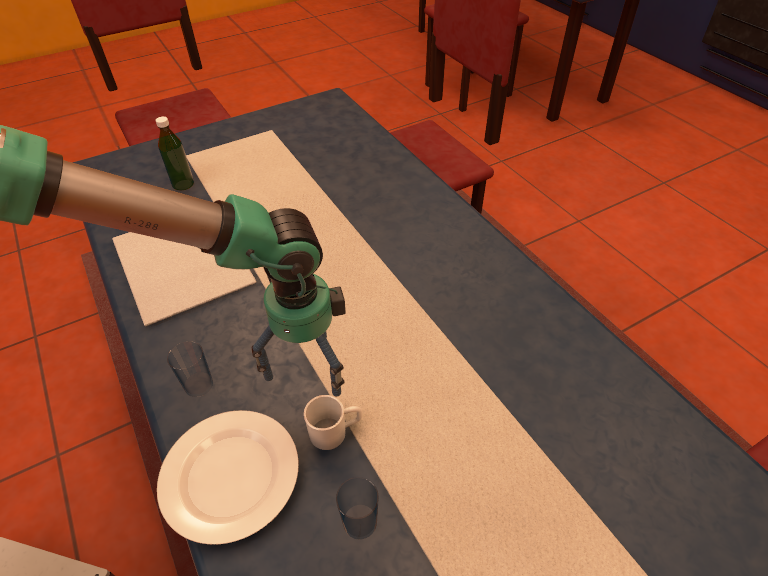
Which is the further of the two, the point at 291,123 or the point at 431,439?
the point at 291,123

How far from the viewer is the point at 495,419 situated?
1116 millimetres

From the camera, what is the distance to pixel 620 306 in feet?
7.599

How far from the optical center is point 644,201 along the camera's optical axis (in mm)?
2796

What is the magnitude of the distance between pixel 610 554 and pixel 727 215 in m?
2.349

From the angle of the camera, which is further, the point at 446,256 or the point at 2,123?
the point at 2,123

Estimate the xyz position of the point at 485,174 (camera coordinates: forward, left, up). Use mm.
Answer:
(2141, -394, 441)

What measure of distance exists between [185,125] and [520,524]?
2120mm

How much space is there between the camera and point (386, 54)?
3988 mm

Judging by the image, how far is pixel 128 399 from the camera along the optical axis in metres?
2.018

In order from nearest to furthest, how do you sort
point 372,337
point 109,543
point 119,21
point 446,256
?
point 372,337 < point 446,256 < point 109,543 < point 119,21

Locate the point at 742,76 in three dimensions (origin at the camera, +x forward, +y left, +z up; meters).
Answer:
(3.433, -2.234, 1.318)

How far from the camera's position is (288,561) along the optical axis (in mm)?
941

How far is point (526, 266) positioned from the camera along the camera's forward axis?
1423 mm

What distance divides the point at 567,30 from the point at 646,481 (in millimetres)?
2645

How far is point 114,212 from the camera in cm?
60.2

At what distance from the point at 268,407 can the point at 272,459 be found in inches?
4.80

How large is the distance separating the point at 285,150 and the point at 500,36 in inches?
31.25

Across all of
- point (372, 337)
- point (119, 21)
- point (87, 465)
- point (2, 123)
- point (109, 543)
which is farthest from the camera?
point (2, 123)

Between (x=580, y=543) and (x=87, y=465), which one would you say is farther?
(x=87, y=465)

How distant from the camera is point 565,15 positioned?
4.440 meters

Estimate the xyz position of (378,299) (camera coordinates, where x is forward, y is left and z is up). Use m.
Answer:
(1.343, 0.013, -0.028)

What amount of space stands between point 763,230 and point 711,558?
2.237 m
